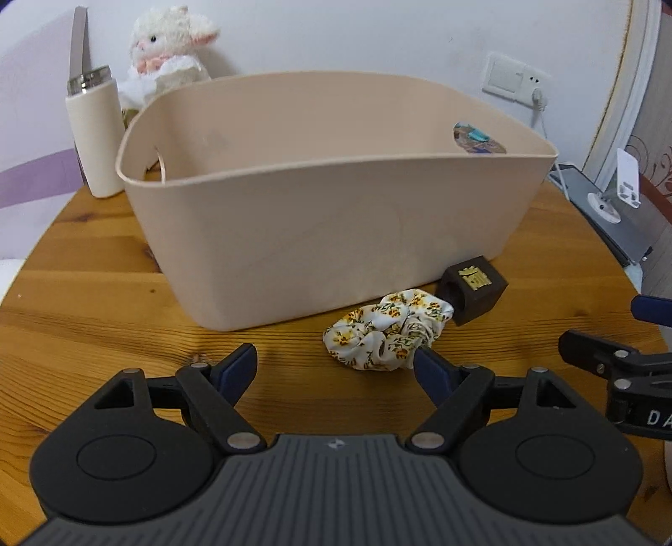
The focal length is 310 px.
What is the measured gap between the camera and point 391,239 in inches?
6.56

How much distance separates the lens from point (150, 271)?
0.742 feet

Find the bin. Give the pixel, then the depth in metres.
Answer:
(328, 235), 0.147 metres

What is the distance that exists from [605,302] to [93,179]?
0.597m

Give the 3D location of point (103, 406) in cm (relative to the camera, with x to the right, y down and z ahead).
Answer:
(-6.8, 3.9, 6.6)

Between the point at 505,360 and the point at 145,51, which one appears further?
the point at 145,51

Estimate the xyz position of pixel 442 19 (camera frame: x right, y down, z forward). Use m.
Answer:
(0.189, -0.458, 0.402)

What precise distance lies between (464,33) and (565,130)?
365 mm

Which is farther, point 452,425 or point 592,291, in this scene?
point 592,291

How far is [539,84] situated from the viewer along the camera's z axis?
0.477 meters

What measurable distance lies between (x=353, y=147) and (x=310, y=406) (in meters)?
0.275

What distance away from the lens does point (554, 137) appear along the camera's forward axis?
574 mm

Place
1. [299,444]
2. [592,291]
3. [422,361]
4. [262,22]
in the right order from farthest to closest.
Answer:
[262,22] → [592,291] → [422,361] → [299,444]

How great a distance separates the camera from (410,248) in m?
0.181

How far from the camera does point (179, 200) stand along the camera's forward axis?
0.344ft

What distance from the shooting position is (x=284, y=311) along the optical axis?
18.8 centimetres

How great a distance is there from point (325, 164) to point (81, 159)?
13.31 inches

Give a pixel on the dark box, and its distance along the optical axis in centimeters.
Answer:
[473,290], 19.8 centimeters

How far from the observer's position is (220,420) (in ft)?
0.219
